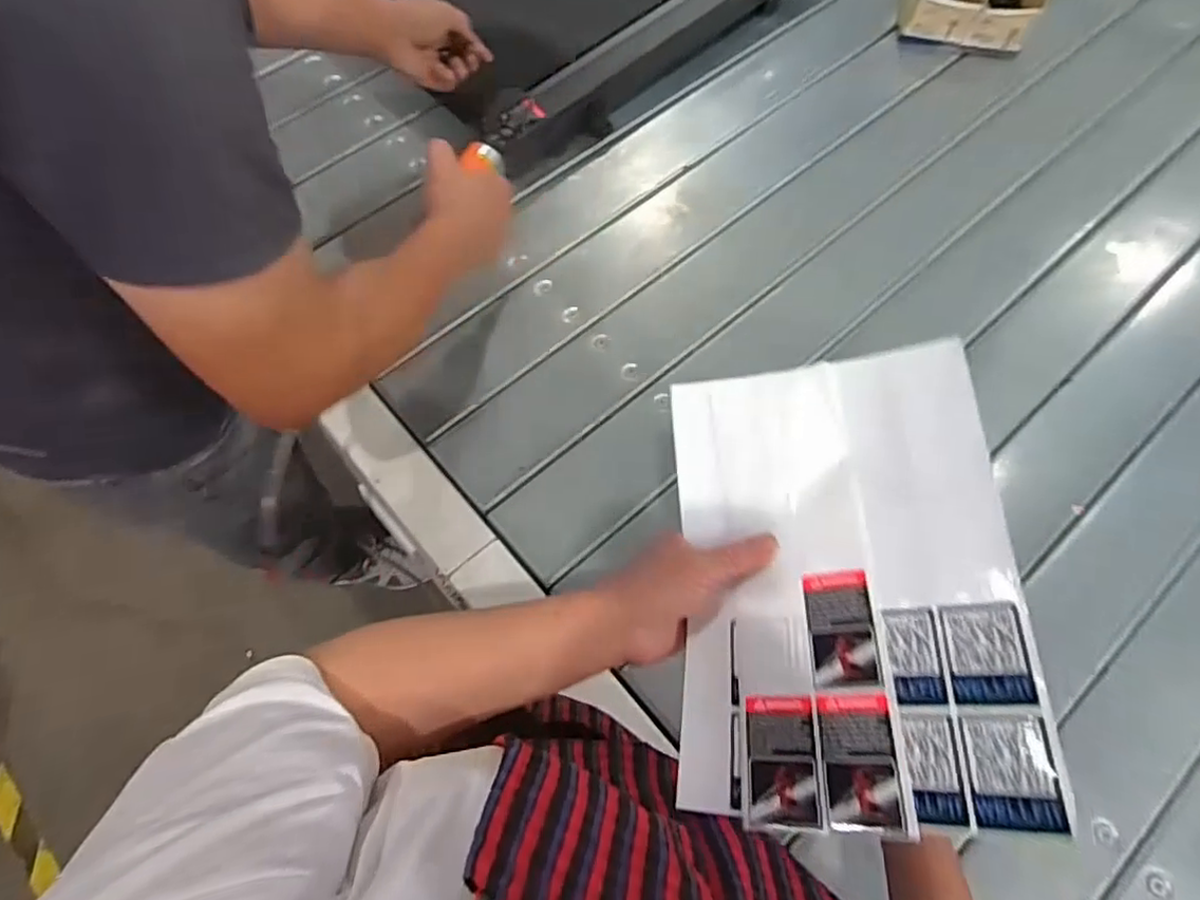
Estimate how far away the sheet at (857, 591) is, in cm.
38.3
